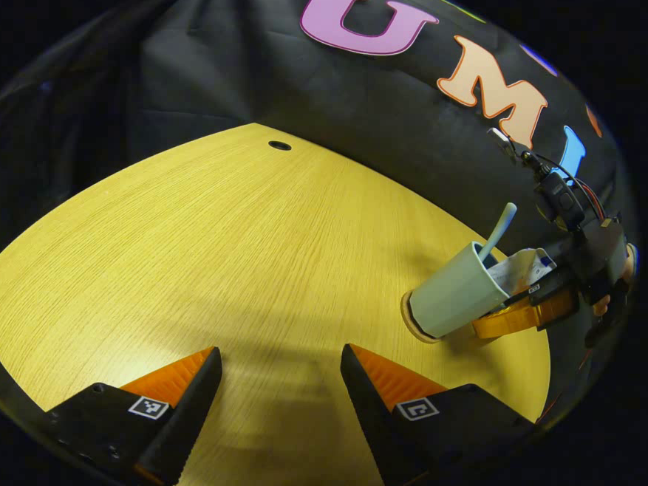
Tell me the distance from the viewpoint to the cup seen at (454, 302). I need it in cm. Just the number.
20.6

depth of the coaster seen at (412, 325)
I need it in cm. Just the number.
24.6

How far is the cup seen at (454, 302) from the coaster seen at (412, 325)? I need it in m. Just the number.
0.064

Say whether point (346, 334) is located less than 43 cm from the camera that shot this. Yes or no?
yes

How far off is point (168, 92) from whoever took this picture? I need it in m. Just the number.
0.404

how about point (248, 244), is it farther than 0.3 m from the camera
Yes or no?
no

